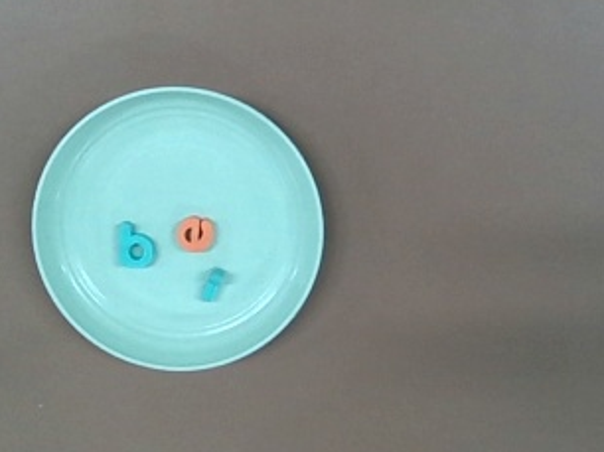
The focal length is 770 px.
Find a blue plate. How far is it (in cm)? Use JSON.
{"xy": [178, 208], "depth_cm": 53.5}
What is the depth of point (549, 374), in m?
0.559
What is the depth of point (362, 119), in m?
0.528
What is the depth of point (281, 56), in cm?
52.2
